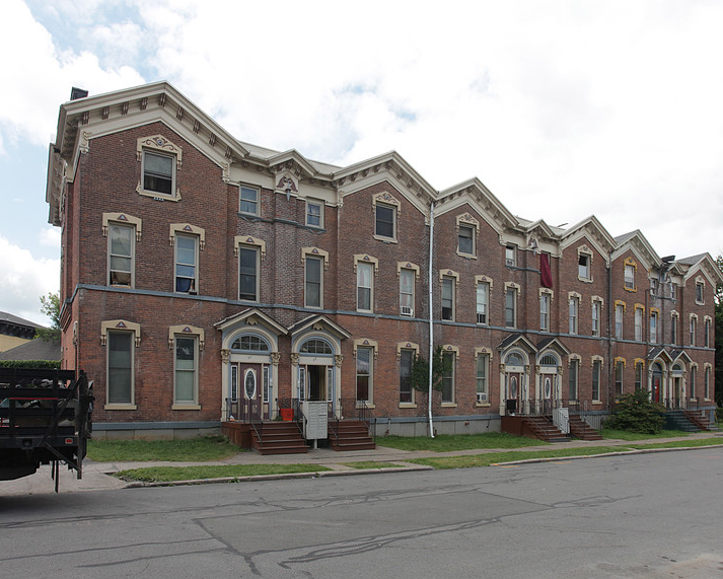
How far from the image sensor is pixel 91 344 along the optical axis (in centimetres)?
2098

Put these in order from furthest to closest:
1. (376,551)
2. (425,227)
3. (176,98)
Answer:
1. (425,227)
2. (176,98)
3. (376,551)

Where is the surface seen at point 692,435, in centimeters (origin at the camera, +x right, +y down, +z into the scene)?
(1889, 833, 3669)

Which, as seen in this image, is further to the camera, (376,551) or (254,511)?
(254,511)

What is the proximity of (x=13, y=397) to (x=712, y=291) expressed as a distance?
1902 inches

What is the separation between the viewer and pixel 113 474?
1551 cm

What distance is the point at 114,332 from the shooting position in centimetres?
2162

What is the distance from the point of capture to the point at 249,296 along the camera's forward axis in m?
24.8

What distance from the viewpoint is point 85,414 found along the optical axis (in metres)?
12.0

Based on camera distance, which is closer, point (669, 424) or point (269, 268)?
point (269, 268)

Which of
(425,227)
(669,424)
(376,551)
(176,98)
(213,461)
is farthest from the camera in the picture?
(669,424)

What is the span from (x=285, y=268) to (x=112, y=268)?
6.47 metres

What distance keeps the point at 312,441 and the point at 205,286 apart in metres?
6.87

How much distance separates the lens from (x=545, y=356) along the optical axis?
3458 centimetres

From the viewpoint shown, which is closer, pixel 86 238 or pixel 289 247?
pixel 86 238

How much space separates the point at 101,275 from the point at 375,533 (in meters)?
15.0

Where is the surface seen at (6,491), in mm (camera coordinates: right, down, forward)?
(-7173, 4075, 13197)

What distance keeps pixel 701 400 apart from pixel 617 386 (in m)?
11.3

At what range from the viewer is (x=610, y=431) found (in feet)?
116

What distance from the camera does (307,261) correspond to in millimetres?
26372

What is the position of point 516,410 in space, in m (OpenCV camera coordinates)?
(7.83, 6.08, 32.47)

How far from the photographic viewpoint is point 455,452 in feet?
79.1

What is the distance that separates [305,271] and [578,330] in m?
18.5
